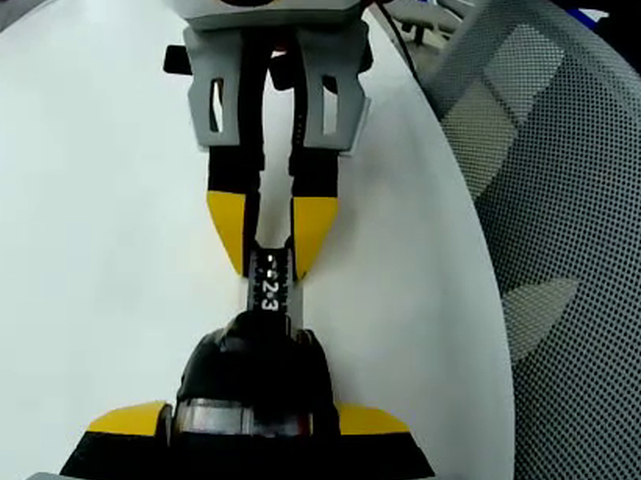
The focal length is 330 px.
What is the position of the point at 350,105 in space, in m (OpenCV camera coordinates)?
(0.016, -0.062, 0.145)

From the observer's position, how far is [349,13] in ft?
0.38

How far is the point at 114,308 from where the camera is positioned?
6.33 inches

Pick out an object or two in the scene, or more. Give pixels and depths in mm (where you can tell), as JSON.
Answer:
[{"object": "mesh chair", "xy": [612, 265]}, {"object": "blade", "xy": [272, 286], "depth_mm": 175}]

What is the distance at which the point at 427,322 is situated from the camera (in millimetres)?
178

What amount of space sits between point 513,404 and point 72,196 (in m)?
0.34

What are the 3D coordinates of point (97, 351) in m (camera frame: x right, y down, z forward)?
(-0.121, 0.062, 0.146)

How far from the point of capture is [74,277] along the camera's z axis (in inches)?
6.57

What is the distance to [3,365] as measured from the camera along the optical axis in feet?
0.41

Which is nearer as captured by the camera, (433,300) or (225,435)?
(225,435)

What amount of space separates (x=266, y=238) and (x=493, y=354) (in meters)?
0.16

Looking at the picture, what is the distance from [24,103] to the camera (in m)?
0.28

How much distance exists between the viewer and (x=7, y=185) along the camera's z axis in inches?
8.02

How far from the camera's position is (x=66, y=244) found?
0.18 metres

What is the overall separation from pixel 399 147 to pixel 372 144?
0.02 m

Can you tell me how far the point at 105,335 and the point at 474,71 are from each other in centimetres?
36.7

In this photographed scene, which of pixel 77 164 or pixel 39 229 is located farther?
pixel 77 164

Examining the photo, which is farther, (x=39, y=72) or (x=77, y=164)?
(x=39, y=72)
